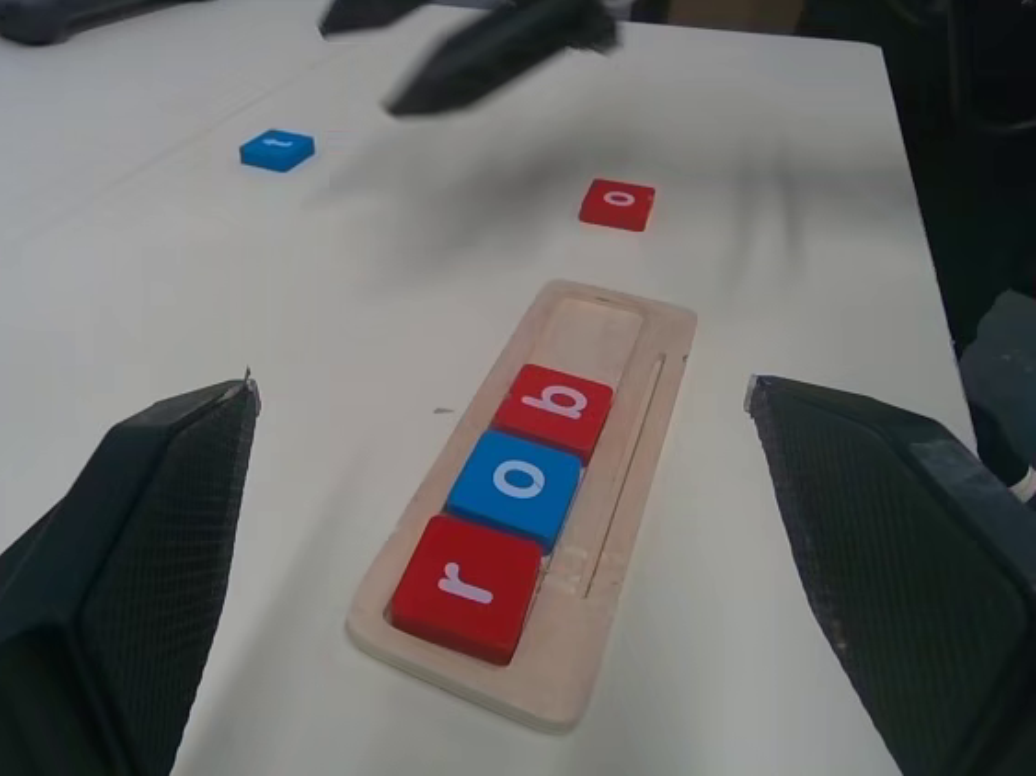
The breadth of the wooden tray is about 2.3 in.
